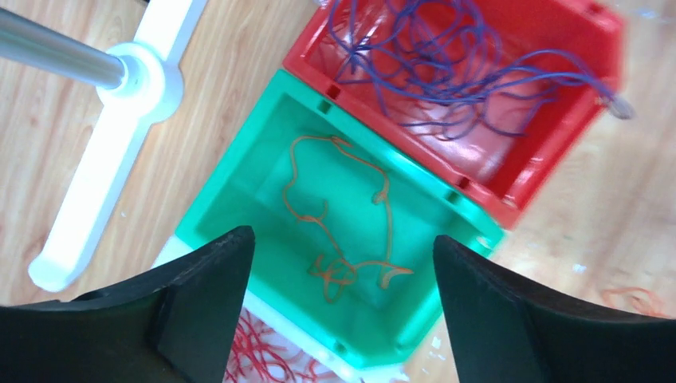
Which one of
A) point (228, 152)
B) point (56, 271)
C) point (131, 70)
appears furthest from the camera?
point (56, 271)

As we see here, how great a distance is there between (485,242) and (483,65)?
0.423 feet

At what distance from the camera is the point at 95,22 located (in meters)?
0.284

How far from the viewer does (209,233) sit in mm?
216

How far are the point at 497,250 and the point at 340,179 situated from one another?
0.135 meters

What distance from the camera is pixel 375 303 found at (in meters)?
0.278

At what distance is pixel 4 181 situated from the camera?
306 mm

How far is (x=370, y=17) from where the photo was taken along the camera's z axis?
0.255 m

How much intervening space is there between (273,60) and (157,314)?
0.786ft

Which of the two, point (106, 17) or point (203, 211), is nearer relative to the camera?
point (203, 211)

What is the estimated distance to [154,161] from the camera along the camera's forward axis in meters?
0.291

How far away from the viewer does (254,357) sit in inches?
10.95

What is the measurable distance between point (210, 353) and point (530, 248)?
247 mm

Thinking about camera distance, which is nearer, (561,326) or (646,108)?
(561,326)

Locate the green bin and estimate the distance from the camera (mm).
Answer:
(239, 167), 209 mm

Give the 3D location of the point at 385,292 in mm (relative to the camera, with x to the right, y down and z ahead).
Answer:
(33, 78, 278)

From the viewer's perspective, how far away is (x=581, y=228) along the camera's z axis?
26.2 centimetres

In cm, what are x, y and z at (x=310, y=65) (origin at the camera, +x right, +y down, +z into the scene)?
(-1.9, -7.3, 19.5)
